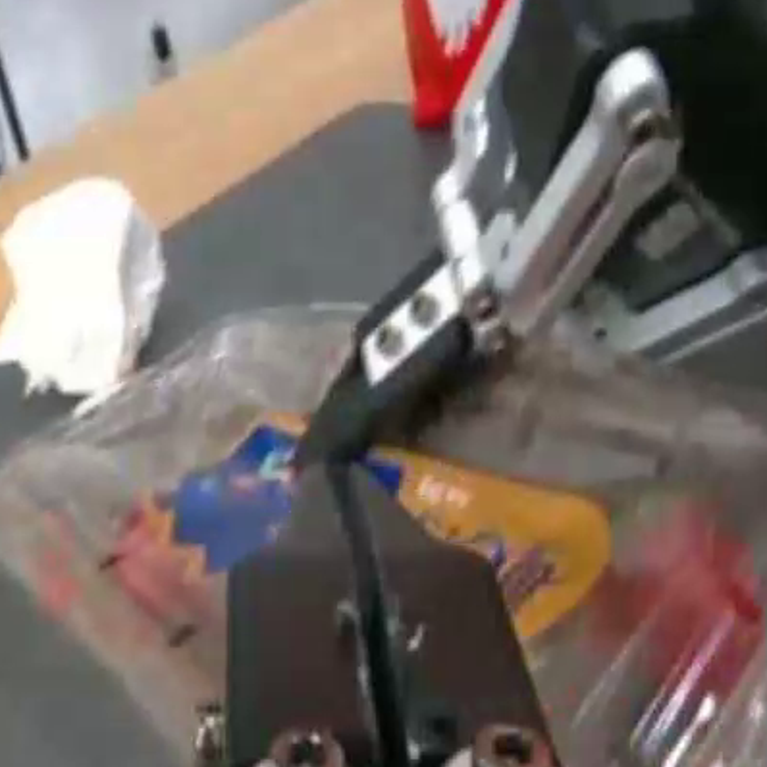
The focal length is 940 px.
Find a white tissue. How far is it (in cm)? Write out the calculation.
Location: (83, 251)
Opposite edges: (15, 279), (158, 296)
Size in the image = √((158 − 15)² + (296 − 279)²) = 144 px
Actual size ≈ 5.6 cm
Depth = focal length × actual size ÷ size in the image = 940 × 5.6 ÷ 144 = 36.6 cm
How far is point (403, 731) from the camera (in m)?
0.10
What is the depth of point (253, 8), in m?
3.54
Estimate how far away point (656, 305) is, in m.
0.21
